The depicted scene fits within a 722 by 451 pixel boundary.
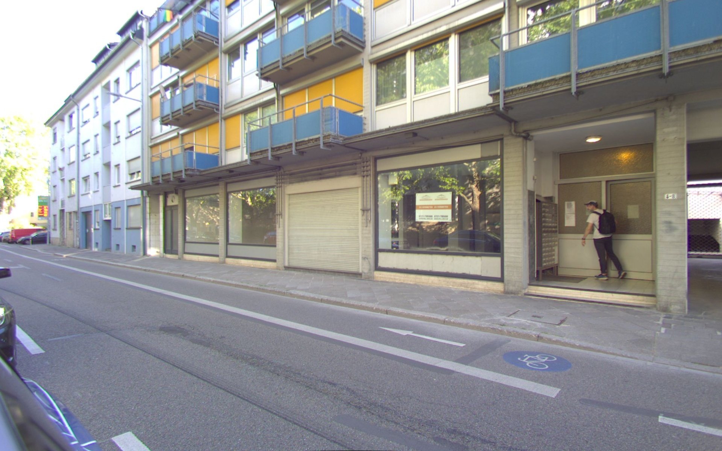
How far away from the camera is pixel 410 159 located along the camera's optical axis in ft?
31.8

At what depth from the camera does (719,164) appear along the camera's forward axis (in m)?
9.54

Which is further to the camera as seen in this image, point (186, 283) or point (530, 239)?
point (186, 283)

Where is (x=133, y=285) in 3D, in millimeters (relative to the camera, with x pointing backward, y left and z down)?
(-11015, 6524, 1759)

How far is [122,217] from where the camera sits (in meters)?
24.1

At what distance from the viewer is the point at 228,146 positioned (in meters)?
15.6

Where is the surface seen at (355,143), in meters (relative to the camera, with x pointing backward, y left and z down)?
(-9.62, -0.02, -2.02)

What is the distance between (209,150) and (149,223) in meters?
7.33

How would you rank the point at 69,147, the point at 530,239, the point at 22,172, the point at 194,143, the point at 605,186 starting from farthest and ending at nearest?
the point at 22,172, the point at 69,147, the point at 194,143, the point at 605,186, the point at 530,239

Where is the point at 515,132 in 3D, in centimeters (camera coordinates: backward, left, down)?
(-778, -331, -184)

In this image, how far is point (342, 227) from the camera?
1130 cm

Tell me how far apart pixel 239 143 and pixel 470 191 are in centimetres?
952

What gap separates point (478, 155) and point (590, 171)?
3.04m

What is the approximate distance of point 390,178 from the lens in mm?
10498

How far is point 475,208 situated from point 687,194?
1341 centimetres

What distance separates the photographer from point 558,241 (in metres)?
9.52

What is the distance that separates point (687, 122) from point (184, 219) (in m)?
18.5

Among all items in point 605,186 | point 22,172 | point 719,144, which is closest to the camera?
point 605,186

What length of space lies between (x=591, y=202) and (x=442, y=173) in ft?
12.0

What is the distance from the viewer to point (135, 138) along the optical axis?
2259cm

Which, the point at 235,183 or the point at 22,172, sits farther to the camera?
the point at 22,172

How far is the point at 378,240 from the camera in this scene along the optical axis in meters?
10.4

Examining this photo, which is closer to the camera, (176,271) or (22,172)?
(176,271)
